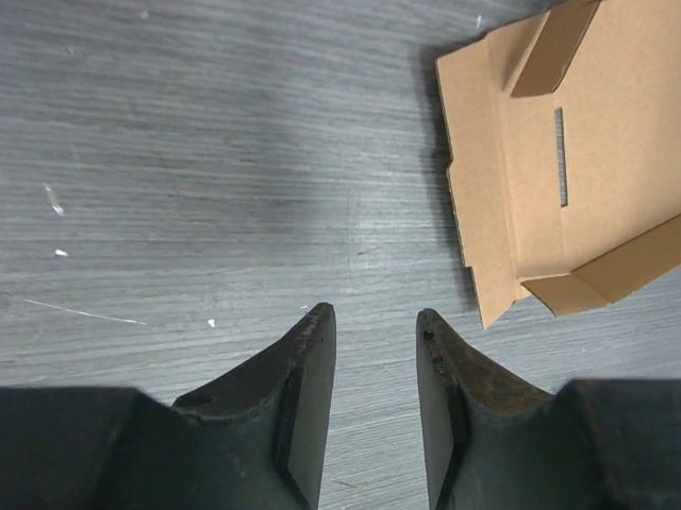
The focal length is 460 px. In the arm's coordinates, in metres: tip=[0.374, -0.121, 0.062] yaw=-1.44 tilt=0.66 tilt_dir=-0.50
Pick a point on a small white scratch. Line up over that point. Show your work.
Small white scratch: at (31, 302)
Spot straight below the gripper: (326, 264)
Gap right in the image ≈ -0.102 m
Gap up in the image ≈ 0.001 m
Image right, in the arm's axes = (cos(yaw), sin(yaw)) = (cos(-1.44), sin(-1.44)) = (0.130, -0.991)
Image up, in the arm's axes = (-sin(yaw), cos(yaw)) = (0.991, 0.130)
Move = gap right * image right + gap up * image up = -0.102 * (0.130, -0.991) + 0.001 * (0.991, 0.130) = (-0.012, 0.101) m
Target = tip + move = (0.374, -0.121) + (-0.012, 0.101) = (0.362, -0.020) m
Distance to move = sqrt((-0.012)^2 + 0.101^2) = 0.102 m
Lined up before moving (within 0.02 m)? 0.102 >= 0.02, so no
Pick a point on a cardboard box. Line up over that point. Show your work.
Cardboard box: at (638, 130)
Spot straight below the gripper: (326, 264)
Gap right in the image ≈ 0.165 m
Gap up in the image ≈ 0.049 m
Image right, in the arm's axes = (cos(yaw), sin(yaw)) = (cos(-1.44), sin(-1.44)) = (0.130, -0.991)
Image up, in the arm's axes = (-sin(yaw), cos(yaw)) = (0.991, 0.130)
Move = gap right * image right + gap up * image up = 0.165 * (0.130, -0.991) + 0.049 * (0.991, 0.130) = (0.070, -0.157) m
Target = tip + move = (0.374, -0.121) + (0.070, -0.157) = (0.444, -0.278) m
Distance to move = sqrt(0.070^2 + (-0.157)^2) = 0.172 m
Lined up before moving (within 0.02 m)? 0.172 >= 0.02, so no
